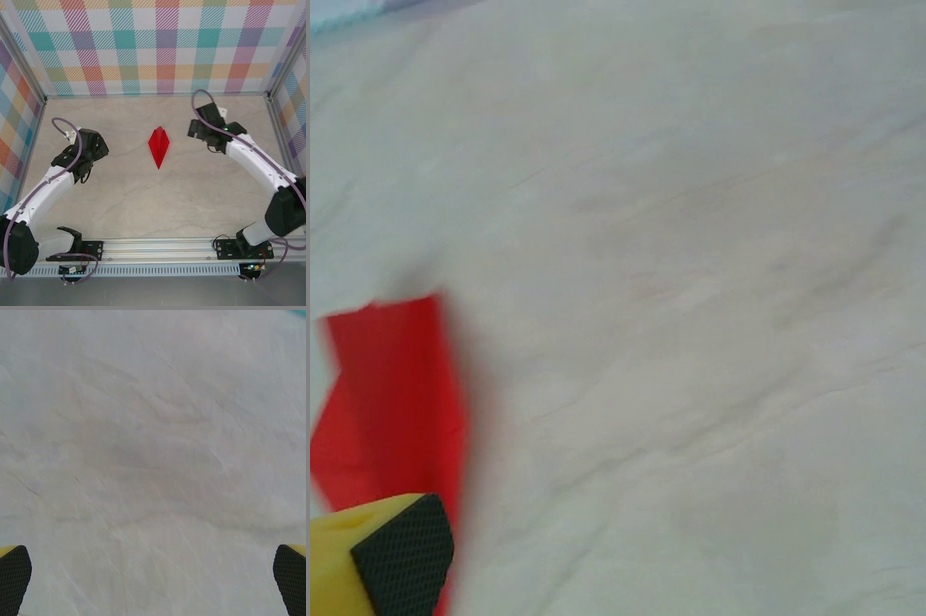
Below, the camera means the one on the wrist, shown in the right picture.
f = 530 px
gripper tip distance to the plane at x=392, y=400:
9.7 inches.
